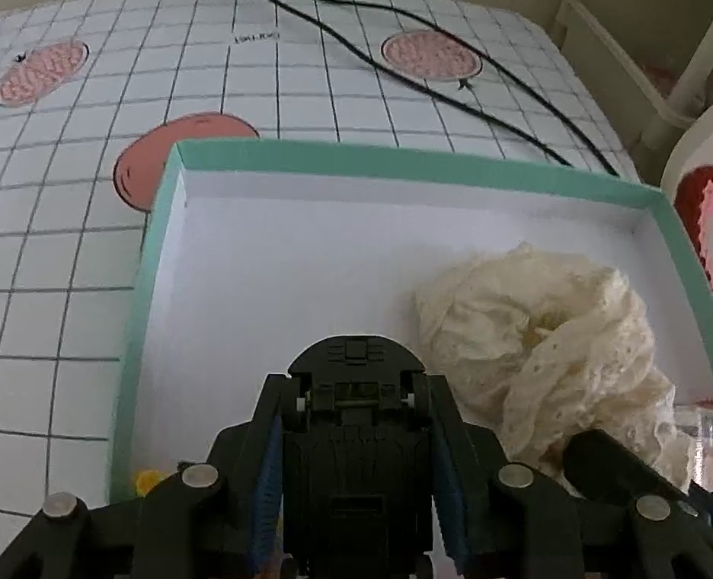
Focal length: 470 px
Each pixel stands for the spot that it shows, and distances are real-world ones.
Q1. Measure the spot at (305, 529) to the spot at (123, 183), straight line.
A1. 17.1 cm.

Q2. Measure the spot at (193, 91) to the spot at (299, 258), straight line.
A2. 12.5 cm.

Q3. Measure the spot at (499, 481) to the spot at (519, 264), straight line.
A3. 9.3 cm.

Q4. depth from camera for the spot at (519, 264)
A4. 15.0 cm.

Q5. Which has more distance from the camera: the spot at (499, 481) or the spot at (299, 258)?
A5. The spot at (299, 258).

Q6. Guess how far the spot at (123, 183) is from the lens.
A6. 18.9 cm.

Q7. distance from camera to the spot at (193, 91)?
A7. 22.6 cm.

